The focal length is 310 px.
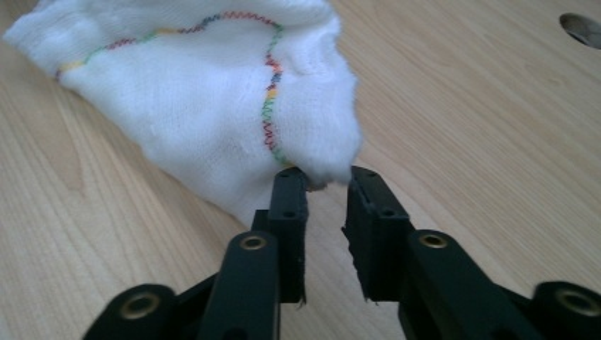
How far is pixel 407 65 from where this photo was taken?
21.4cm

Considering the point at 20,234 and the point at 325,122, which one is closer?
the point at 325,122

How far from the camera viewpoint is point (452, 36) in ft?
0.788

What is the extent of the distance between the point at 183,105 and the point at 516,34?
11.06 inches

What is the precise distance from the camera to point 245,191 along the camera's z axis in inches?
4.23

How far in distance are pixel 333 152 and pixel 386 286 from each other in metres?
0.039

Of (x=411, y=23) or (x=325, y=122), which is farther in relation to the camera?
(x=411, y=23)

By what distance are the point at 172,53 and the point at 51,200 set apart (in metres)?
0.083

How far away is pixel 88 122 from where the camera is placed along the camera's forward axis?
15.5 centimetres

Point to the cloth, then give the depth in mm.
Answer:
(213, 99), 107 mm

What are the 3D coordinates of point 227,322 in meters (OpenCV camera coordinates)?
(-0.011, 0.024, 0.049)

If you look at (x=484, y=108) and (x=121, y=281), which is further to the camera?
(x=484, y=108)

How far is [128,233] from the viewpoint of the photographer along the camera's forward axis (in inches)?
5.17

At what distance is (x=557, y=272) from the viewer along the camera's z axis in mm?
153

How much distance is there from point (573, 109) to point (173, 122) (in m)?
0.265

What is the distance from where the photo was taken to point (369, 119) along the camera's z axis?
184 millimetres

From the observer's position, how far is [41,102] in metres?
0.156

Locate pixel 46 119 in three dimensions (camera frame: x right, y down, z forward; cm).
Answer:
(-12.6, -2.5, 15.1)
